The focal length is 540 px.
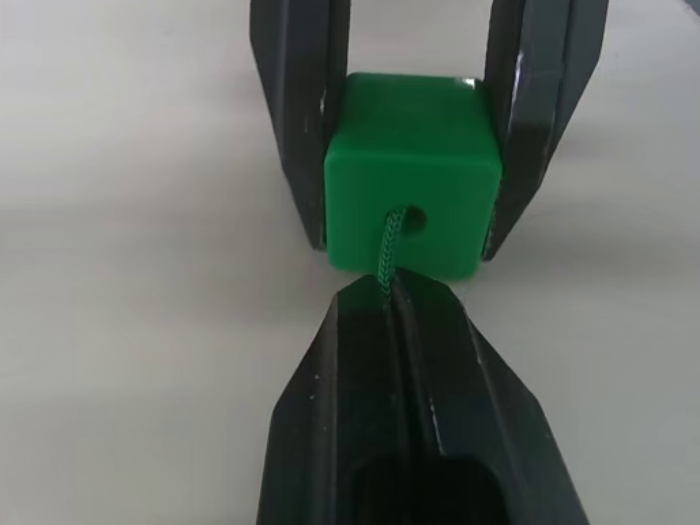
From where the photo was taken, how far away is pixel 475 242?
0.099m

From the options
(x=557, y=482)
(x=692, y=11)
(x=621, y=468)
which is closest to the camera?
(x=557, y=482)

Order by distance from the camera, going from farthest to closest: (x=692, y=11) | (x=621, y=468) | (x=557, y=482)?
(x=692, y=11), (x=621, y=468), (x=557, y=482)

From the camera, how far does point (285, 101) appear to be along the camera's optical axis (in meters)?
0.092

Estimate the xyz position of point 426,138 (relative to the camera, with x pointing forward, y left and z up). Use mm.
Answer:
(91, -13, 21)

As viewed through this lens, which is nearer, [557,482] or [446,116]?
[557,482]

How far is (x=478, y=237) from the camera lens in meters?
0.099

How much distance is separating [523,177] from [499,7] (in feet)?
0.099

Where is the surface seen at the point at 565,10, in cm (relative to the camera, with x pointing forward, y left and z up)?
(8.0, -3.3, 3.9)

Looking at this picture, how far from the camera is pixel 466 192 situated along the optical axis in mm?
92

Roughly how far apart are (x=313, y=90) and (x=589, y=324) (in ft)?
0.226

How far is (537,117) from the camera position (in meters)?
0.088

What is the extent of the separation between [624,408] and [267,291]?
2.74 inches

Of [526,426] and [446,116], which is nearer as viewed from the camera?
[526,426]

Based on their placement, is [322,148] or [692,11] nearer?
[322,148]

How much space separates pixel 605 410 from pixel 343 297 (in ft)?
0.168

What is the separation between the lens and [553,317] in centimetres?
10.7

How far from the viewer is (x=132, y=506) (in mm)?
87

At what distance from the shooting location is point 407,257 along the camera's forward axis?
10.4 cm

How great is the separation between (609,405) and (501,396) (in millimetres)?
42

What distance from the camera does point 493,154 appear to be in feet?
0.290

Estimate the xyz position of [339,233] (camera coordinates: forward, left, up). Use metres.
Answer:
(0.101, 0.002, 0.006)
